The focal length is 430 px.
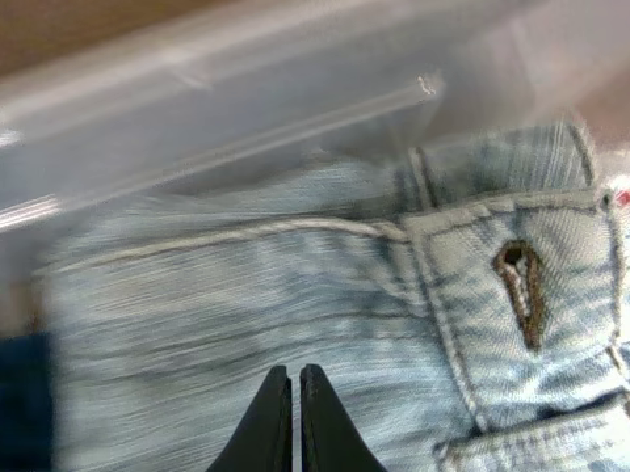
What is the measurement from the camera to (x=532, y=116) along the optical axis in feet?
0.700

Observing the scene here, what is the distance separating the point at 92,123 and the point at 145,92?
1.27 inches

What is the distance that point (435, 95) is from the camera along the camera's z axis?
0.215m

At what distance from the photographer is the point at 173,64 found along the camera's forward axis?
0.712 ft

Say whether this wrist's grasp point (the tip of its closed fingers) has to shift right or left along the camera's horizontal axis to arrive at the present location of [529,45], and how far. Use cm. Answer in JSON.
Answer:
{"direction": "right", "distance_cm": 11.1}

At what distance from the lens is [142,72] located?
217 mm

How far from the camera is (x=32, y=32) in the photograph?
21.8cm

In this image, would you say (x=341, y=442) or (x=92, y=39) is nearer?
(x=341, y=442)

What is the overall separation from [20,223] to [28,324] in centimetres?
5.3

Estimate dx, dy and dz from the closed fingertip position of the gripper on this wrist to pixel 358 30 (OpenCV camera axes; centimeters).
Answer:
(2.6, -13.8, 12.1)

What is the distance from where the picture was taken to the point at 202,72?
0.217 meters

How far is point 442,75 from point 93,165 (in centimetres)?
18.4

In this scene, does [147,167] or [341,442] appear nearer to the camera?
[341,442]

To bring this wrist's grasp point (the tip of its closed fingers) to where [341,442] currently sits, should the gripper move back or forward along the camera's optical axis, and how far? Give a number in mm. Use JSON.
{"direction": "back", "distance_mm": 33}

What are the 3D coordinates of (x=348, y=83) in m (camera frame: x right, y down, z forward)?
(0.017, -0.077, 0.216)

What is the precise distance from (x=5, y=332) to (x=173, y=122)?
13.9cm

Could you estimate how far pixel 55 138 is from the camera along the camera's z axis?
0.217m

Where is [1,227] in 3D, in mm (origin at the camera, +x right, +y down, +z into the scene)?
(-165, -4, 217)

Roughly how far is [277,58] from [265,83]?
0.014 meters

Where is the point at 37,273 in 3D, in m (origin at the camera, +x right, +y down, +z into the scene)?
(-0.144, 0.019, 0.215)

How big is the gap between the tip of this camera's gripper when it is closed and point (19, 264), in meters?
0.194

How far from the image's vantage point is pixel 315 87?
21.6cm

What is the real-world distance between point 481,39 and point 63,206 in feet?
0.755

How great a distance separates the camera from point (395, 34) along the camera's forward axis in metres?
0.216

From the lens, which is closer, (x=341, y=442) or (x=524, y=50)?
(x=341, y=442)
